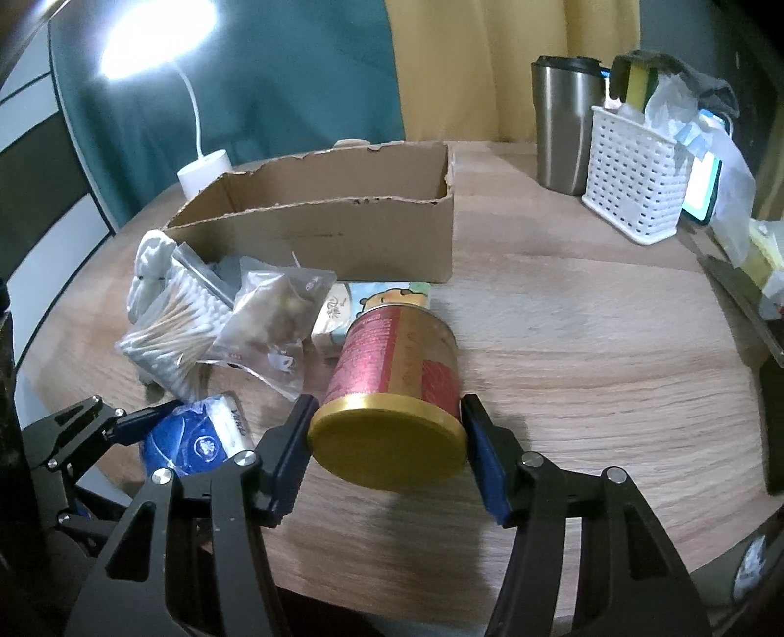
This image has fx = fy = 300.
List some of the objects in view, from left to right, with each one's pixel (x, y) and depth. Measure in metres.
- cotton swab pack: [168, 342], 0.151 m
- blue plastic packet: [196, 437], 0.134 m
- clear plastic bag: [276, 309], 0.167 m
- blue plastic packet: [345, 302], 0.177 m
- brown cardboard box: [385, 212], 0.171 m
- stainless steel tumbler: [565, 90], 0.197 m

